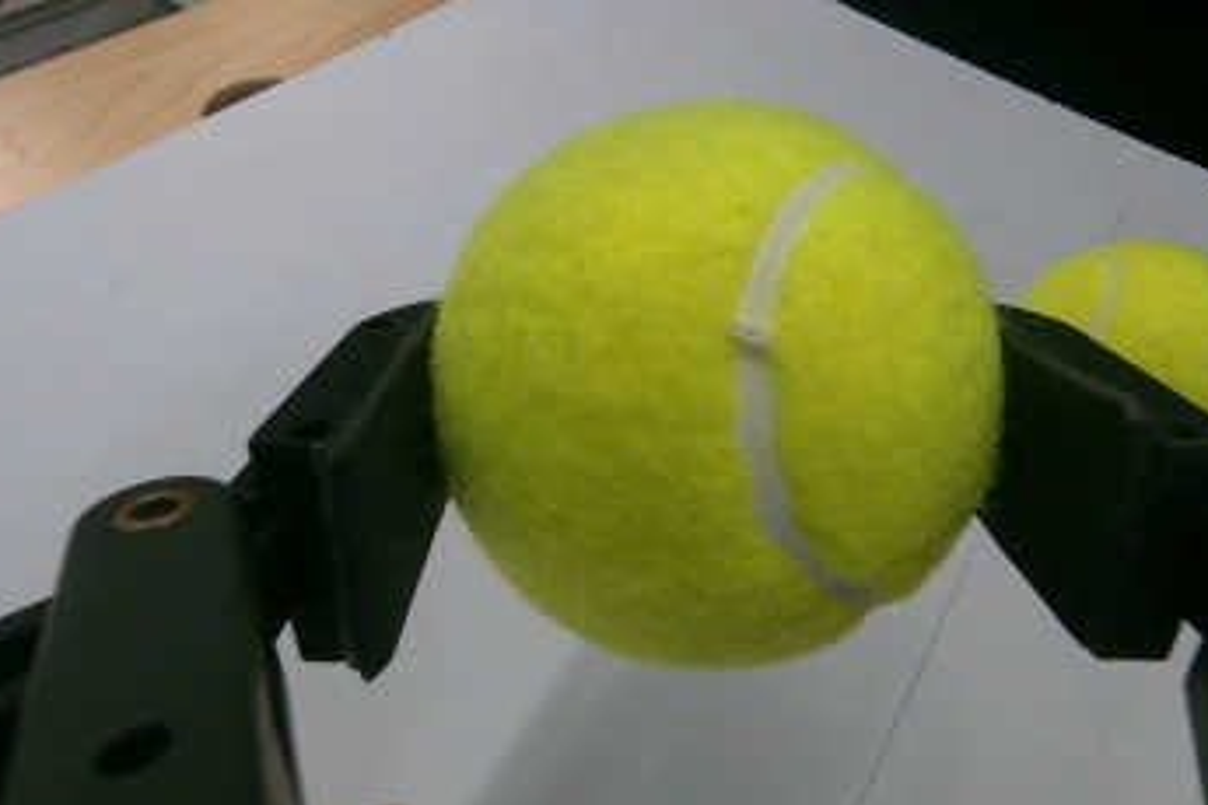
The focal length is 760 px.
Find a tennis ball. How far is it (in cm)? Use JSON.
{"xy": [719, 351], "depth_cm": 7.4}
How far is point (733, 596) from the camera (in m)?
0.082
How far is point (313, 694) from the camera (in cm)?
16.8
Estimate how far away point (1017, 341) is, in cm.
9.6
